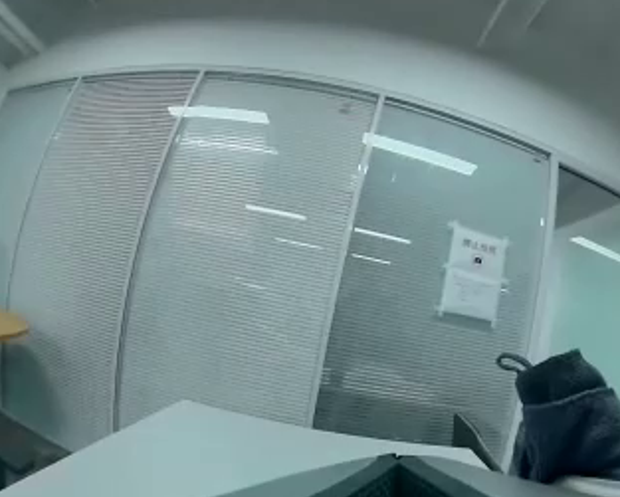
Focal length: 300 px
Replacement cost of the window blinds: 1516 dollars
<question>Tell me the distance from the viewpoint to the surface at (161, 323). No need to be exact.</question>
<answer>The depth is 1.6 m.</answer>
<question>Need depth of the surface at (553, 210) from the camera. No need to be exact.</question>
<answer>That's 1.5 m.</answer>
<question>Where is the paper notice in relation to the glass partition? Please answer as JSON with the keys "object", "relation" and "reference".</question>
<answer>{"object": "paper notice", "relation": "on", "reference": "glass partition"}</answer>
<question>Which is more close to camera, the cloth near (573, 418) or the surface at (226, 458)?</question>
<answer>The cloth near (573, 418) is nearer the lens.</answer>
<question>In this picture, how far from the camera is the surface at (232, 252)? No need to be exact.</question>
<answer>The camera is 1.6 m from the surface at (232, 252).</answer>
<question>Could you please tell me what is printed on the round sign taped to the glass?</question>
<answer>The sign taped to the glass is actually rectangular, and it has printed text with a small dark symbol.</answer>
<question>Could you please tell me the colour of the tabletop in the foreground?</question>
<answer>White or pale grey</answer>
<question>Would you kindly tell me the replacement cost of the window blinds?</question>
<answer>The replacement cost of the window blinds is 1516 dollars.</answer>
